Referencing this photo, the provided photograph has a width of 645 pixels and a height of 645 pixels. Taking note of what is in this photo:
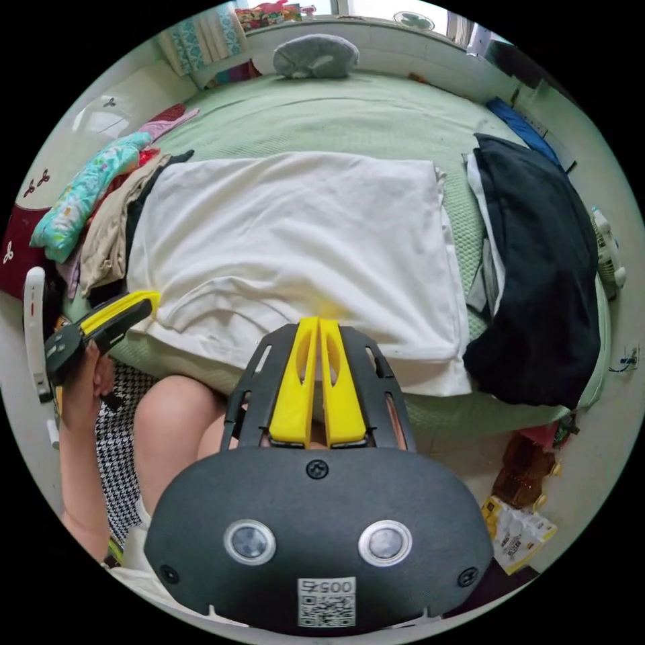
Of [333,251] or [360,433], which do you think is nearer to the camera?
[360,433]

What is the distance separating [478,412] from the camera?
186 millimetres

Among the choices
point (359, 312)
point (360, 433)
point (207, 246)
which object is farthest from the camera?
point (207, 246)

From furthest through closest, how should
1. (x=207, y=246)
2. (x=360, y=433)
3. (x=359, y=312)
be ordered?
(x=207, y=246) → (x=359, y=312) → (x=360, y=433)

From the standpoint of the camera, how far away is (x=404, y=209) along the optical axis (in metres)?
0.197

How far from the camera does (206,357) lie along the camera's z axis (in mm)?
213

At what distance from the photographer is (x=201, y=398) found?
22.7 centimetres

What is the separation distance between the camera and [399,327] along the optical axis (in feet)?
0.604

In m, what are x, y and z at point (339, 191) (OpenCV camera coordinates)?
(0.022, -0.194, 0.229)

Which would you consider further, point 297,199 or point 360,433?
point 297,199

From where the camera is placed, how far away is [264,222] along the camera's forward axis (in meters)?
0.236

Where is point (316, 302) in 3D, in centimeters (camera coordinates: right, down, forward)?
(-0.9, -2.7, 20.8)

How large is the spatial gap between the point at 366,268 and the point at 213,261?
205 mm

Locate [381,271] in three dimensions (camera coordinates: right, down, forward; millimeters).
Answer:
(66, -64, 207)

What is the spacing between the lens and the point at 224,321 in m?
0.216

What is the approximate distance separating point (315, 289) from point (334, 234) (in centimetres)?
8.1

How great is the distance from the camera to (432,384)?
18.3 centimetres

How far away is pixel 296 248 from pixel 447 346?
20.9 cm

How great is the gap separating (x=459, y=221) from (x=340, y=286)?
213 millimetres

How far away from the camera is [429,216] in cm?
18.9

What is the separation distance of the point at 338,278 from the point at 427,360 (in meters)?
0.130

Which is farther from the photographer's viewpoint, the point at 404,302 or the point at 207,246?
the point at 207,246

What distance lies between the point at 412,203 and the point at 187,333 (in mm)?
345
